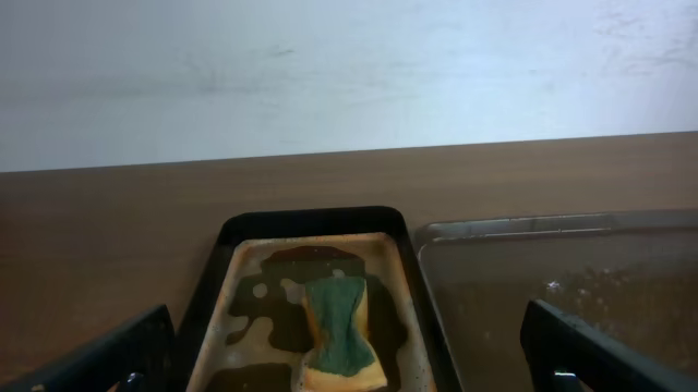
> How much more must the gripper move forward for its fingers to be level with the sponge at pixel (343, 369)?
The sponge at pixel (343, 369): 0.095 m.
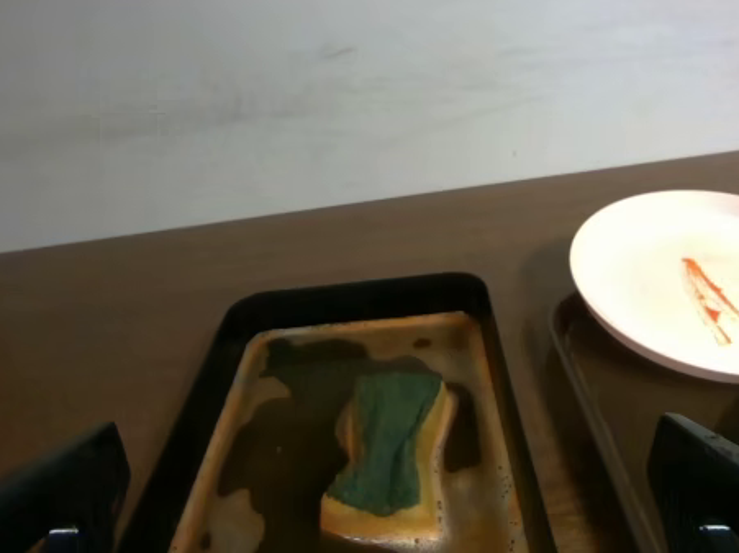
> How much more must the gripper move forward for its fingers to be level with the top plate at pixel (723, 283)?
The top plate at pixel (723, 283): 0.258 m.
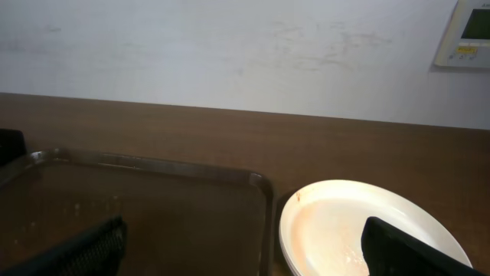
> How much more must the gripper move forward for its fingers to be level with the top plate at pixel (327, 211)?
The top plate at pixel (327, 211): 0.190 m.
